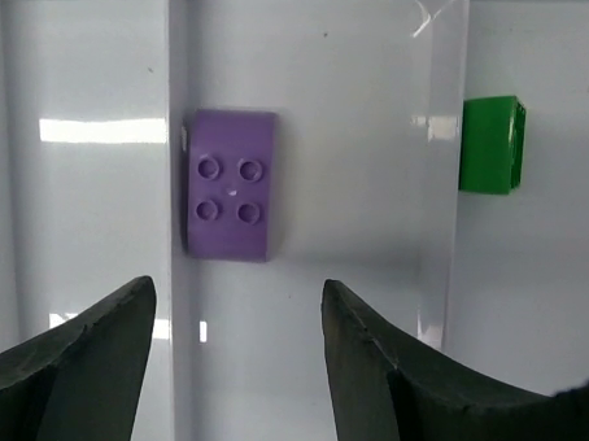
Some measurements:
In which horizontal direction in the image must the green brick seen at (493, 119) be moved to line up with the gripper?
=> left
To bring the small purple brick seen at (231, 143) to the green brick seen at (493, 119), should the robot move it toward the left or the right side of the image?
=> right
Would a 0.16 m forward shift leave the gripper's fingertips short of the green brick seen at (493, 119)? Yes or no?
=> no
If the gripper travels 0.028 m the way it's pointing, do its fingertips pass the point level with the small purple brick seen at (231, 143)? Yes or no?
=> no
